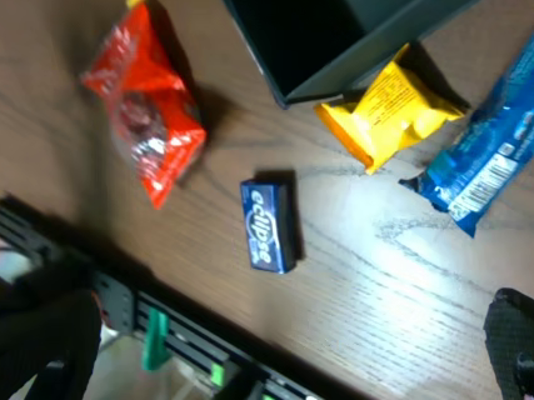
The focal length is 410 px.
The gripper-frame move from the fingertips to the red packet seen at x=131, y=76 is 14 cm left, 0 cm up and 29 cm forward.
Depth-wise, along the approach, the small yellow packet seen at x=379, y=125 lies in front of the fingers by 18 cm.
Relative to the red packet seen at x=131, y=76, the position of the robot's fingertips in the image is lower.
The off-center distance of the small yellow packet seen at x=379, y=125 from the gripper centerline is 6 cm right.
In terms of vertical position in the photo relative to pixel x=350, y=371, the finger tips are further up.
